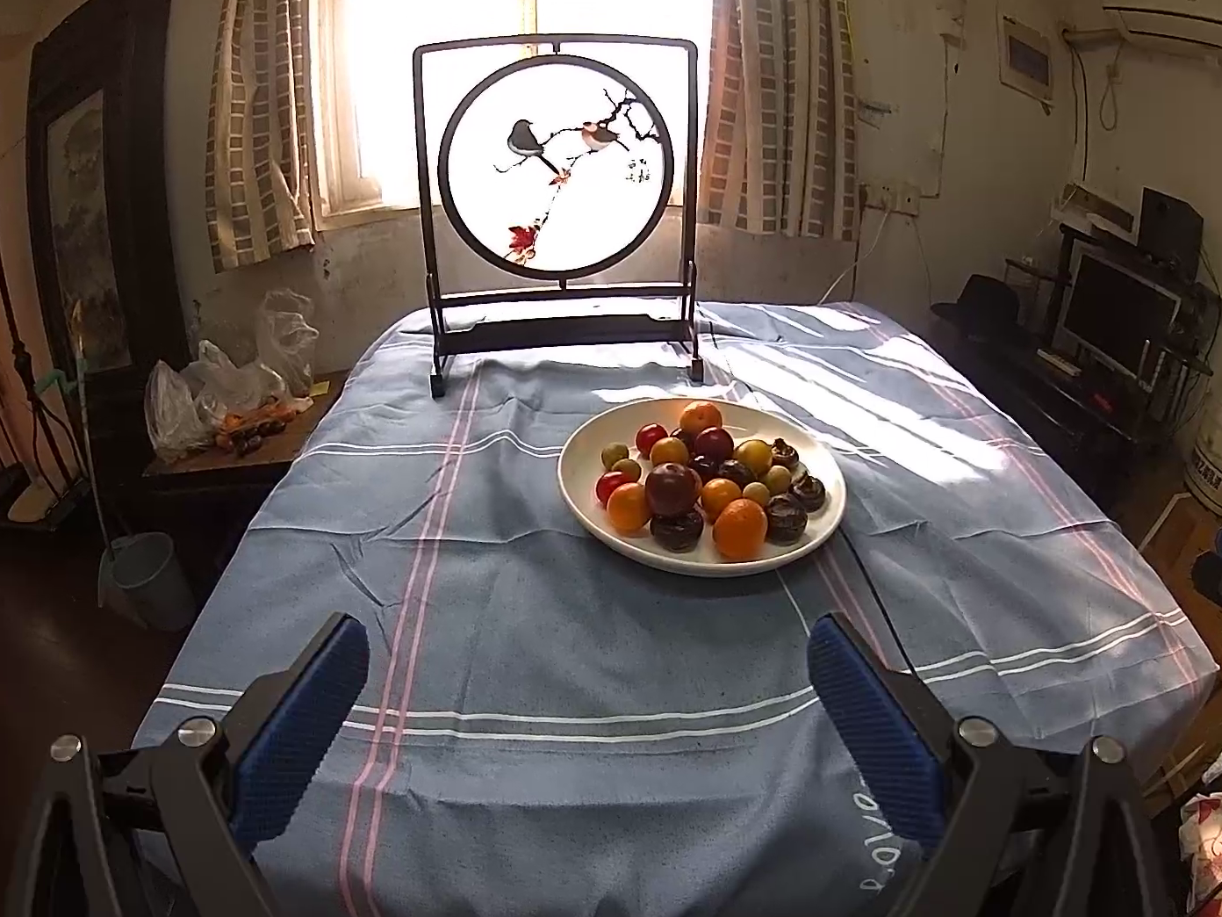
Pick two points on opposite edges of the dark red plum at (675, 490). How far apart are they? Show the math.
Physical span ≈ 4.1 cm
Opposite edges: (645, 490), (699, 490)
Span in the image = 699 - 645 = 54 px
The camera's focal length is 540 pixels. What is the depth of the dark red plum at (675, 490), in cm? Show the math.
Distance = focal length * physical span / span in the image = 540 * 4.1 / 54 = 41.0 cm
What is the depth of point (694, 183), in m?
0.630
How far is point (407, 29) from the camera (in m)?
1.031
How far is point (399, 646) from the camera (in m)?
0.351
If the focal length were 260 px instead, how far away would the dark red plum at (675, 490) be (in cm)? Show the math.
Distance = focal length * physical span / span in the image = 260 * 4.1 / 54 = 19.7 cm
